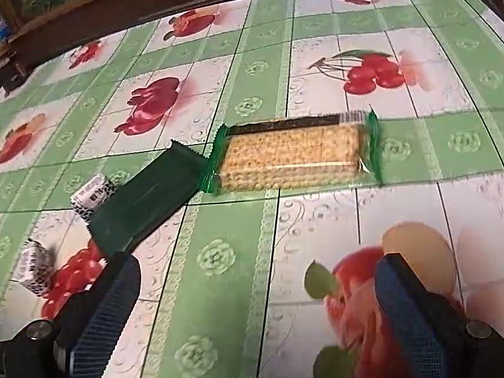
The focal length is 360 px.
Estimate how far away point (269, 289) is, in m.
0.172
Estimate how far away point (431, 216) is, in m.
0.174
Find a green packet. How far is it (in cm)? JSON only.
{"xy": [331, 149], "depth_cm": 20.2}
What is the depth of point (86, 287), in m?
0.197
